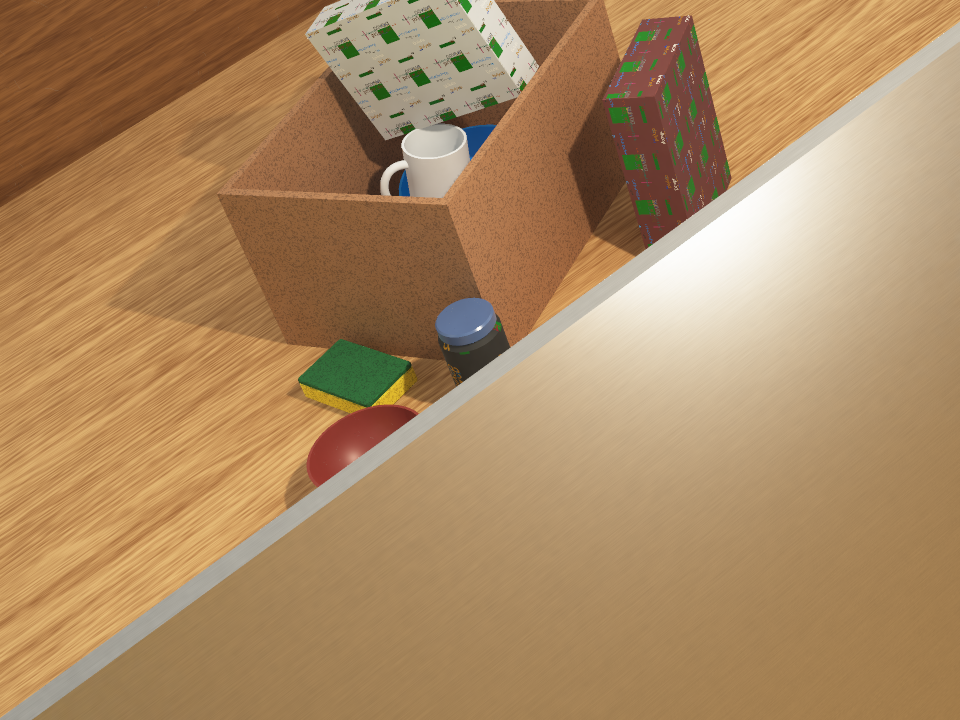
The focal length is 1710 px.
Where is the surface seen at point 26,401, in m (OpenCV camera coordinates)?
(-0.552, 0.051, 2.078)

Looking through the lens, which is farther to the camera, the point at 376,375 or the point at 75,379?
the point at 75,379

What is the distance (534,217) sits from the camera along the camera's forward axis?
187.7cm

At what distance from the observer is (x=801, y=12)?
224.2cm

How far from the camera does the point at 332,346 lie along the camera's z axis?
6.331ft

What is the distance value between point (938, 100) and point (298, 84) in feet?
4.292

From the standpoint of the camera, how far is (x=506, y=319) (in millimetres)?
1844

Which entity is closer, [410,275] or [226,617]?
[226,617]

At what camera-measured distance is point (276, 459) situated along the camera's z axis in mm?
1849

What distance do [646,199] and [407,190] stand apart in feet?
1.096

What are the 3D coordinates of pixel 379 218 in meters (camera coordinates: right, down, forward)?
(-0.105, -0.148, 1.782)

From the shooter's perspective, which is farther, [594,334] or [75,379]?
[75,379]

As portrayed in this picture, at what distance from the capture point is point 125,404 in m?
2.012

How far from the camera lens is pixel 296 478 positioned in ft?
5.954

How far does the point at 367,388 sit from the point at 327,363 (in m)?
0.079

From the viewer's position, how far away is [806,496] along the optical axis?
1.474m

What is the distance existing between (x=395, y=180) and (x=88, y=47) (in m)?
0.604
